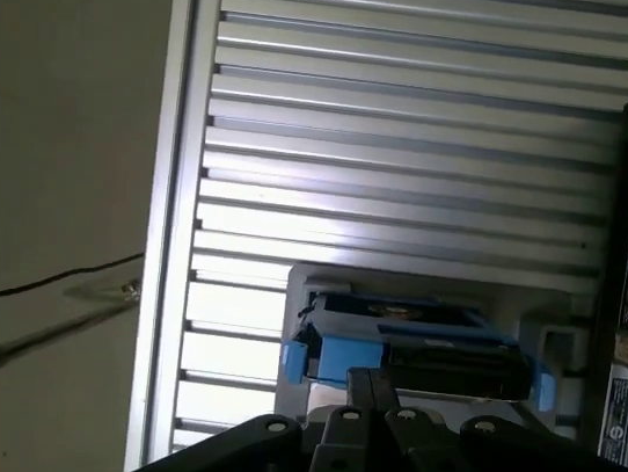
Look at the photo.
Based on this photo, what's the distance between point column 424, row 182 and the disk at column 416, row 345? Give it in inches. Roughly 6.9 in.
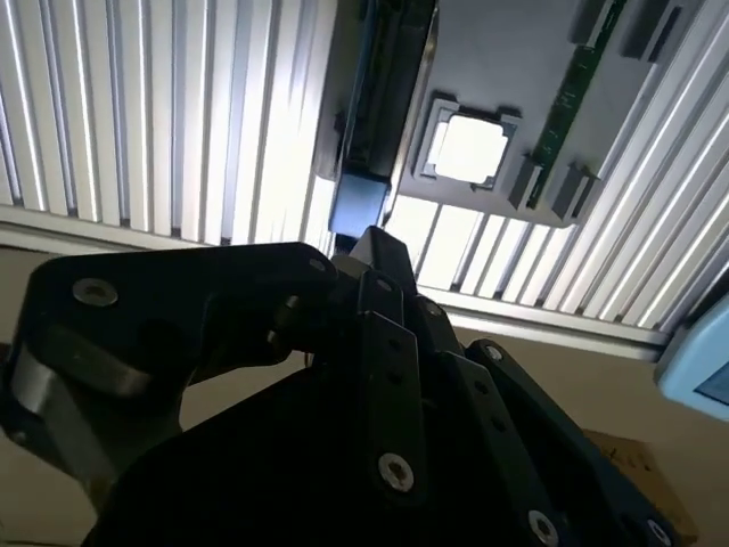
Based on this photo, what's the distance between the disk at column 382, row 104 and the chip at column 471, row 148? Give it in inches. Roughly 6.2 in.
